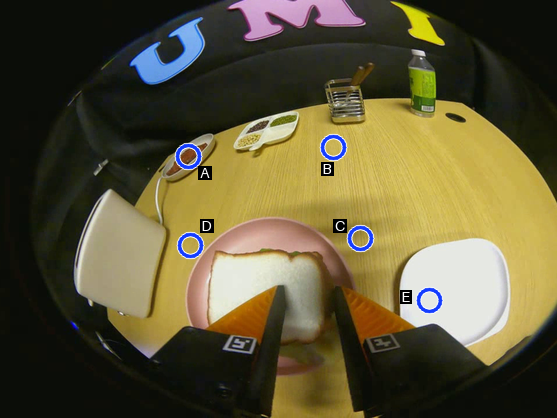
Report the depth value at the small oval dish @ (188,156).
0.523 meters
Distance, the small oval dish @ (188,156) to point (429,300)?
0.654 meters
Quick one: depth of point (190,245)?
0.306 meters
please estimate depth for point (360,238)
0.200 meters
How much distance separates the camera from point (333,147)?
0.318 meters
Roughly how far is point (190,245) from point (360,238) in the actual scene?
0.274 meters
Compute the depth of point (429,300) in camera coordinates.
0.120 meters
